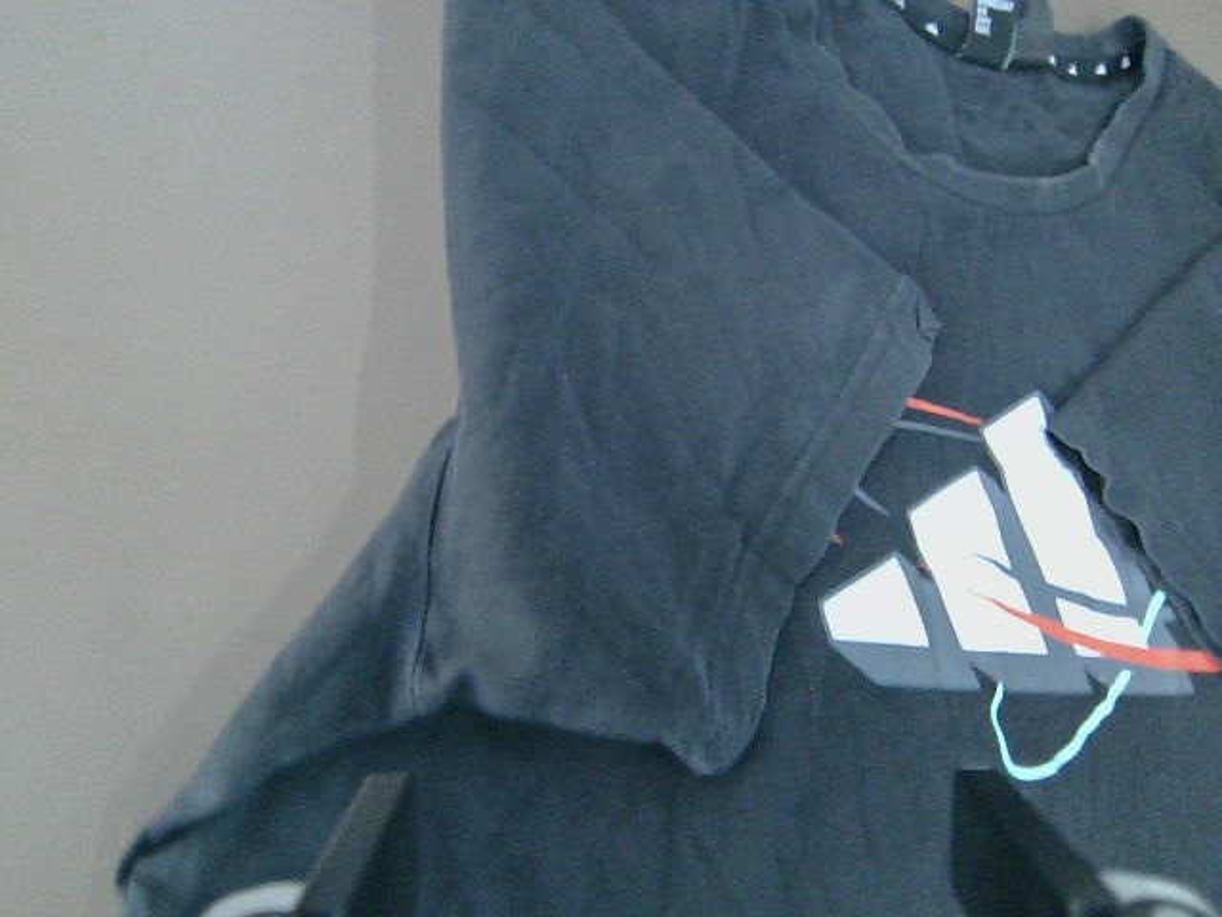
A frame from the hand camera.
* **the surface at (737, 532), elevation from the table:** 0 cm
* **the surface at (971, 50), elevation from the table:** 2 cm
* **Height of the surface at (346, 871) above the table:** 13 cm
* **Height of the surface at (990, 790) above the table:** 14 cm
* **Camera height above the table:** 25 cm
